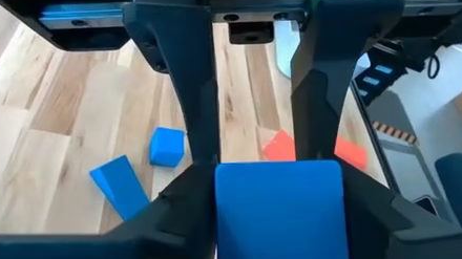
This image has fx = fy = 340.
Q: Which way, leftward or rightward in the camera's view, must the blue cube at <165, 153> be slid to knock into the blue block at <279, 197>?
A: rightward
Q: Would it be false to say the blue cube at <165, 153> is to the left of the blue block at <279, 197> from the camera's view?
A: no
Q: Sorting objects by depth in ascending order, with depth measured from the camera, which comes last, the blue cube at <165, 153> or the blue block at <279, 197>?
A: the blue cube
